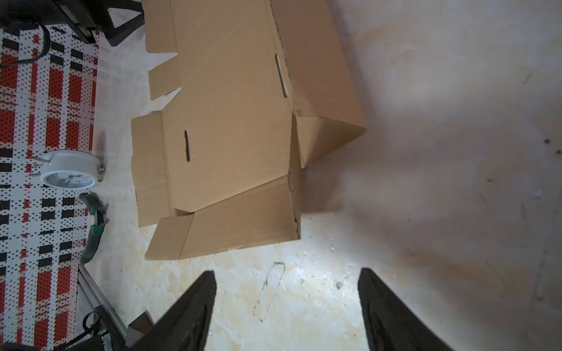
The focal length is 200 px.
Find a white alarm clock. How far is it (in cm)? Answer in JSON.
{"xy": [71, 170], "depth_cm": 38.6}
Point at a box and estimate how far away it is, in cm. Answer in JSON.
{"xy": [264, 108], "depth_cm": 16.4}
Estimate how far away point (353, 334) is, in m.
0.123
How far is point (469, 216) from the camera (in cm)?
9.5
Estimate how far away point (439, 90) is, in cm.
10.3
